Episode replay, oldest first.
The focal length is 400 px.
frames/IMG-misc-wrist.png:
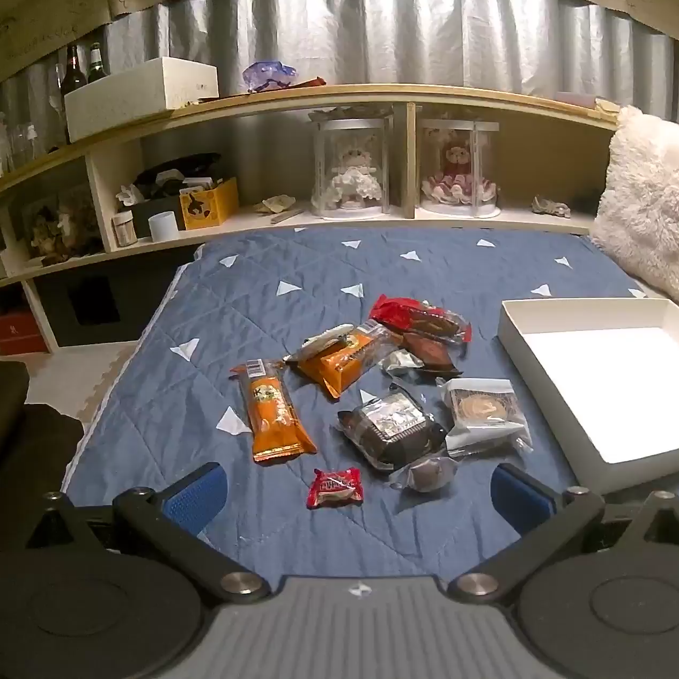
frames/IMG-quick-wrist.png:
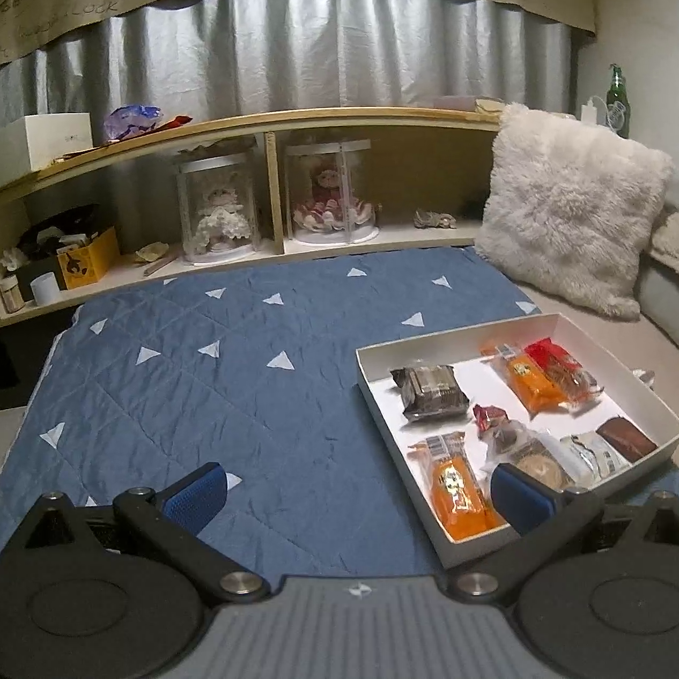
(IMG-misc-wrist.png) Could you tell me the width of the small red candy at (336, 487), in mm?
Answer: The breadth of the small red candy at (336, 487) is about 28 mm.
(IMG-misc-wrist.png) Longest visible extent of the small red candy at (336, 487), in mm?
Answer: Lengthwise, the small red candy at (336, 487) comes in at around 43 mm.
